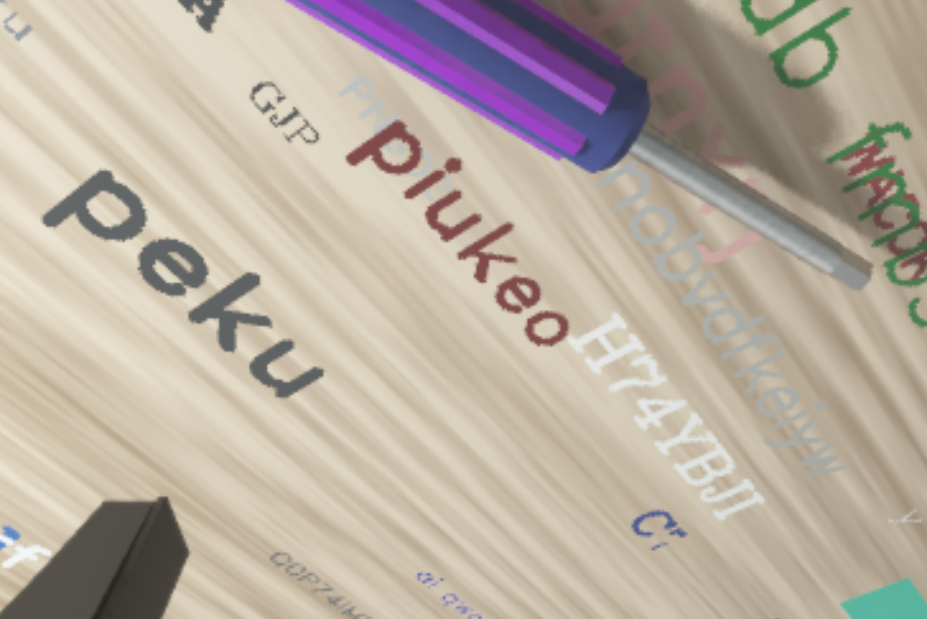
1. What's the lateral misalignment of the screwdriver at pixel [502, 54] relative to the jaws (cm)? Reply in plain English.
To line the gripper up with the screwdriver at pixel [502, 54], it needs to move 1.9 centimetres left.
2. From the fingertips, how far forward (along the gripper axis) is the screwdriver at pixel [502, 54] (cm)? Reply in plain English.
Only counting the approach direction, the screwdriver at pixel [502, 54] is forward of the fingertip plane by 11.3 centimetres.
